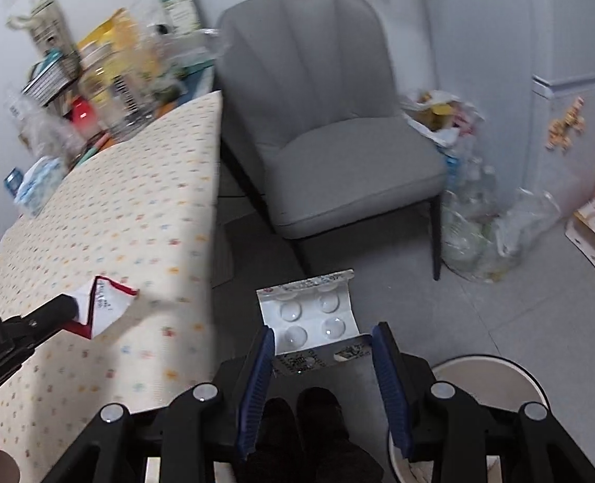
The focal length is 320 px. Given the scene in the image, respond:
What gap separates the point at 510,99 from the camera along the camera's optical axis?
69.3 cm

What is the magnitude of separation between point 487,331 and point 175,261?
880 mm

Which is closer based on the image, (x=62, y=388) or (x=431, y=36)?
(x=62, y=388)

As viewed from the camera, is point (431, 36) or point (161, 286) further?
point (431, 36)

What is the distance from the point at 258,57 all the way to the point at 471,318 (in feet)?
3.229

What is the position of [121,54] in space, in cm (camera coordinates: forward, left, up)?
(48.0, 35.2, 36.4)

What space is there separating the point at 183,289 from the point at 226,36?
32.27 inches

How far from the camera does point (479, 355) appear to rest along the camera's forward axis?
0.398 meters

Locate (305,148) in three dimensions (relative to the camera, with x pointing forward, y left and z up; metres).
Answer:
(0.881, -0.019, 0.262)

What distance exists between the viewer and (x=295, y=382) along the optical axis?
2.931 feet

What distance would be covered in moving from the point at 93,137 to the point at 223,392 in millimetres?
859

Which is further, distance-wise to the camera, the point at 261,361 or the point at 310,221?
the point at 310,221

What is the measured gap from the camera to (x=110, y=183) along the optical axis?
1.413 ft

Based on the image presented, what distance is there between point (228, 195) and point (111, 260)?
1029 millimetres

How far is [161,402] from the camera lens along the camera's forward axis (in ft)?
0.548

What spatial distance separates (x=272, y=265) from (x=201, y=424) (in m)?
1.182

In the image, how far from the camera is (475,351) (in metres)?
0.768

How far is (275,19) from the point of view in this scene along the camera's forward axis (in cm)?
77.4

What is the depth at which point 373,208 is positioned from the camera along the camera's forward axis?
68.6 cm

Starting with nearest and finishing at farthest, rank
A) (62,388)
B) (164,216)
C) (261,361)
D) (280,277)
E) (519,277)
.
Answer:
(261,361) < (62,388) < (164,216) < (519,277) < (280,277)

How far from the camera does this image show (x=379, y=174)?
70.7 centimetres

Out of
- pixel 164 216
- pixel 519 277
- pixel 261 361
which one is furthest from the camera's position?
pixel 519 277

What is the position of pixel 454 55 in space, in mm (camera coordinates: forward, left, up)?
(840, -504, 623)
